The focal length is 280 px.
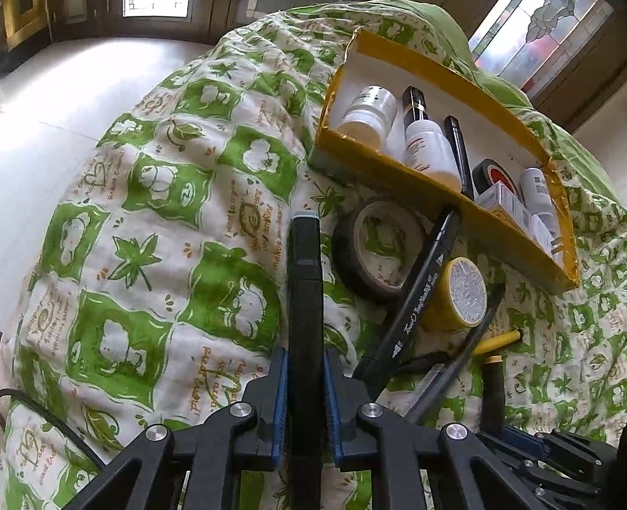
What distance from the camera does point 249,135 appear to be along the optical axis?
14.2 centimetres

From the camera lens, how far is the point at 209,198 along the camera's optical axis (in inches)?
4.75

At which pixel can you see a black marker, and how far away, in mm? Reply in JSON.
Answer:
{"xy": [305, 316], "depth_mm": 113}

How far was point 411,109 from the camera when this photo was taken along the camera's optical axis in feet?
0.694

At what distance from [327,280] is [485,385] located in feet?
0.444

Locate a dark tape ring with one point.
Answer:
(379, 253)

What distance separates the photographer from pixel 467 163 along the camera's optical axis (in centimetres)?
20.9

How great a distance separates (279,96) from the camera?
6.79 inches

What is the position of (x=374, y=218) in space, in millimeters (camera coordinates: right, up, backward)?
(37, 23, -165)

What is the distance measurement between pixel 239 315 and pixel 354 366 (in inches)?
2.36

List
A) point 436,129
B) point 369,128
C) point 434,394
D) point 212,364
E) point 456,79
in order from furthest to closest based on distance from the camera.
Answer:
point 456,79 > point 436,129 > point 369,128 > point 434,394 > point 212,364

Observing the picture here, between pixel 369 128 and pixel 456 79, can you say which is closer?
pixel 369 128

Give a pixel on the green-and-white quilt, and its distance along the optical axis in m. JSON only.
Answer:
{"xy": [136, 244], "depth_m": 0.103}

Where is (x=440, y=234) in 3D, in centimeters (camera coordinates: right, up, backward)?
(7.2, 1.3, -14.5)

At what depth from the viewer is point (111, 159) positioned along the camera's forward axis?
114mm

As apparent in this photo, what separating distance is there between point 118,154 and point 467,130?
324 millimetres

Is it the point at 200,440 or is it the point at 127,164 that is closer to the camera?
the point at 200,440

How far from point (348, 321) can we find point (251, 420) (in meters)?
0.074

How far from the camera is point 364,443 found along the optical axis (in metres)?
0.064

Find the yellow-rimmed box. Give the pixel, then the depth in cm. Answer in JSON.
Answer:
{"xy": [420, 185], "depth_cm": 15.1}

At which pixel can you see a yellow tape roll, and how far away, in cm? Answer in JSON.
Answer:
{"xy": [460, 295], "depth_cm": 13.4}

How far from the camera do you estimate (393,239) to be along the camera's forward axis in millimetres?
165
